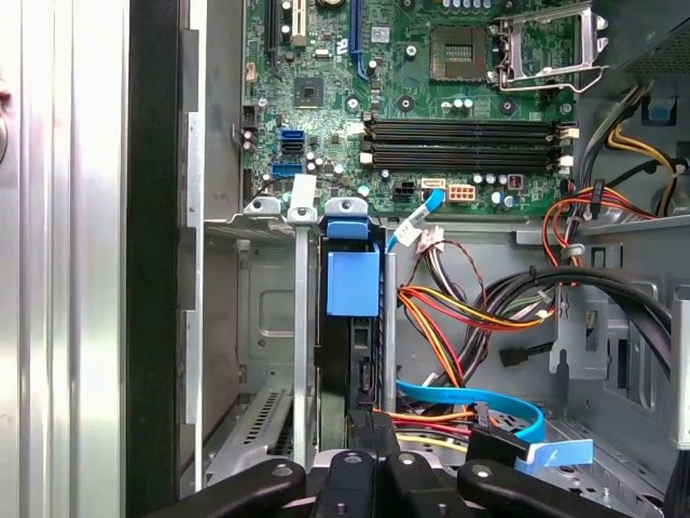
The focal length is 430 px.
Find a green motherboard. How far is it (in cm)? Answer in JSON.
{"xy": [372, 97], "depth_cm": 31.1}
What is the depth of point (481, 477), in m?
0.103
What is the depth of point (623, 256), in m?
0.256
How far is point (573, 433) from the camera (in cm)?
29.1
